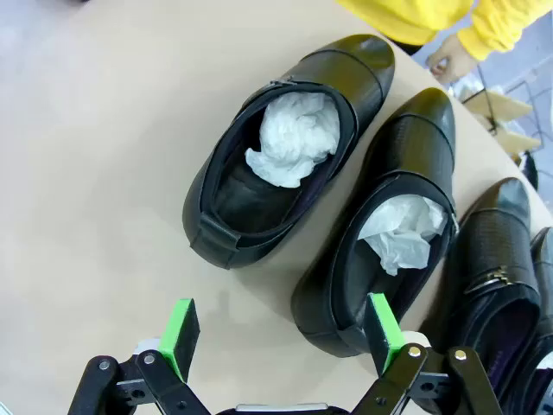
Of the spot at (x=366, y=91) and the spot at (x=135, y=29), the spot at (x=366, y=91) is higher.
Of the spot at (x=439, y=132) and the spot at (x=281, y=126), the spot at (x=439, y=132) is lower.
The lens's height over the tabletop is 26 cm.
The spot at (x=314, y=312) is 6 cm above the tabletop.
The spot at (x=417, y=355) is 17 cm above the tabletop.
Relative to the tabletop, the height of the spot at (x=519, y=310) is 7 cm.
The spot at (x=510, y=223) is 4 cm above the tabletop.
